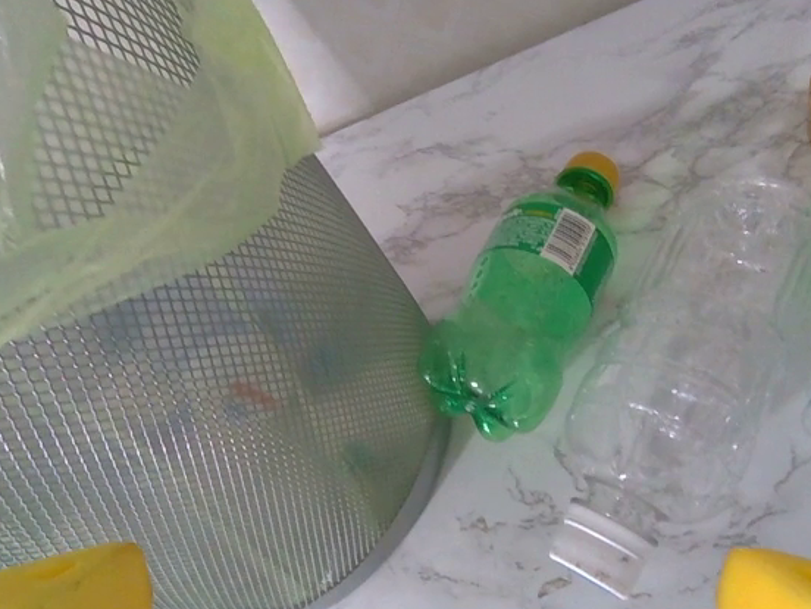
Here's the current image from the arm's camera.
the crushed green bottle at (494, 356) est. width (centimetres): 5.7
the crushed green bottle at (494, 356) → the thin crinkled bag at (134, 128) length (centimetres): 14.9
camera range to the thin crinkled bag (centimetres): 12.6
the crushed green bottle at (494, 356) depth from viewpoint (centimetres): 23.3
